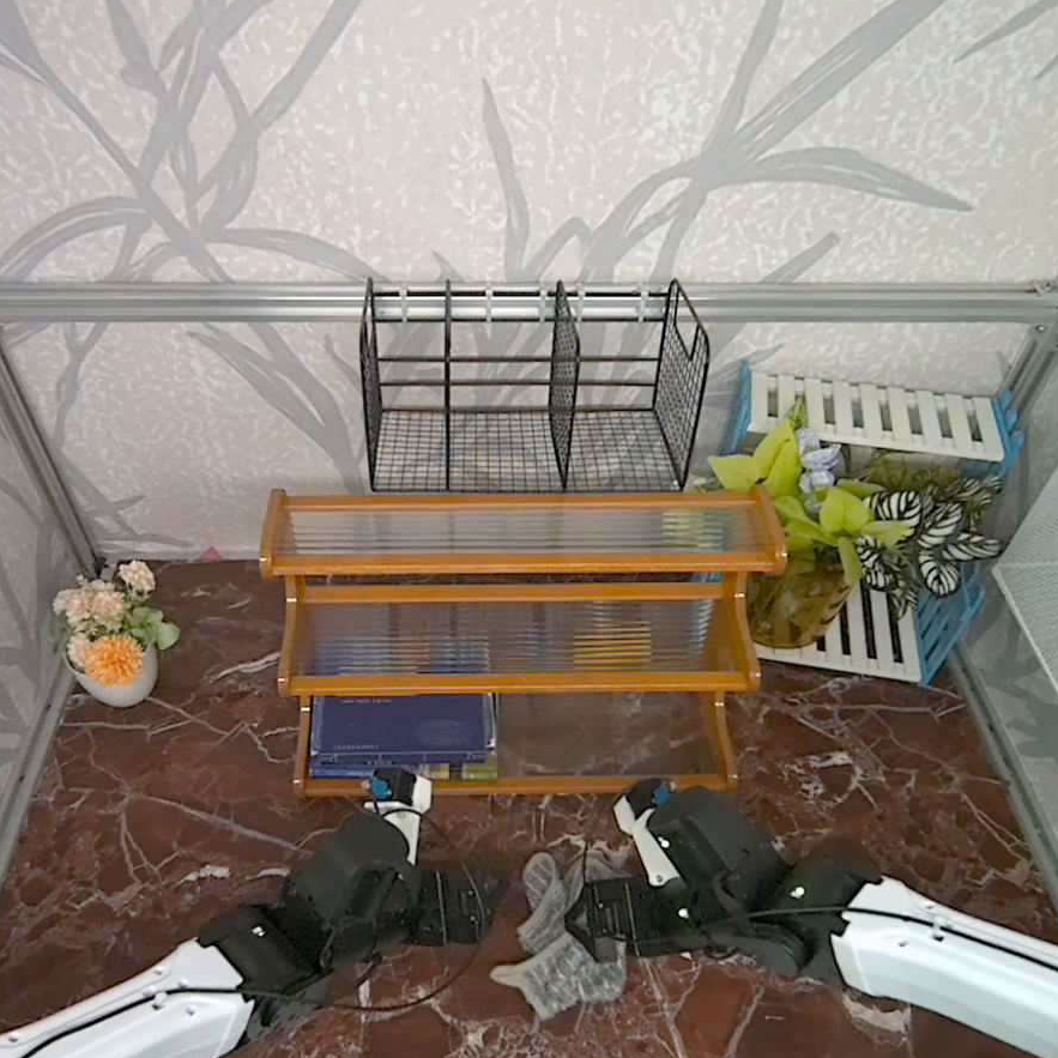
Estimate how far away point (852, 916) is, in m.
0.579
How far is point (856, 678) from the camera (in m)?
1.109
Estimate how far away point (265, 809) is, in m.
0.986
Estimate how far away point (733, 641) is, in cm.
93.3
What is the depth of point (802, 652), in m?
1.110
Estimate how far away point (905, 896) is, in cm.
57.7
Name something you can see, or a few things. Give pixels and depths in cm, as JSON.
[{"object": "spotted leaf plant", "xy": [945, 536], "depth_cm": 89.9}]
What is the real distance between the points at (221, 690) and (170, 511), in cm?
28.6
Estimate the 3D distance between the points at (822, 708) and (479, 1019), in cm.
55.7
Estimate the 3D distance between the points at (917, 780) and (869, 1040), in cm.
31.1
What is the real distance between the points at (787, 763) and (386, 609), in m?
0.520
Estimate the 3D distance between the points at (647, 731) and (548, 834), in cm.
18.2
